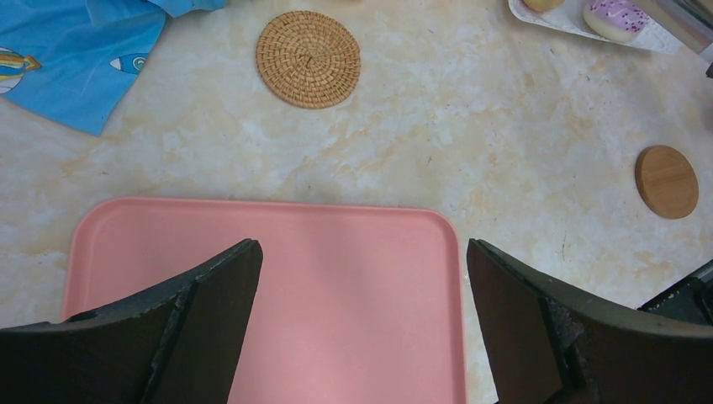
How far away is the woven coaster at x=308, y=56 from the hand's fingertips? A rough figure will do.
25 cm
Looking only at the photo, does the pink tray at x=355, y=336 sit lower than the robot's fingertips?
yes
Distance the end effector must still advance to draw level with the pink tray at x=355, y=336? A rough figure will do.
3 cm
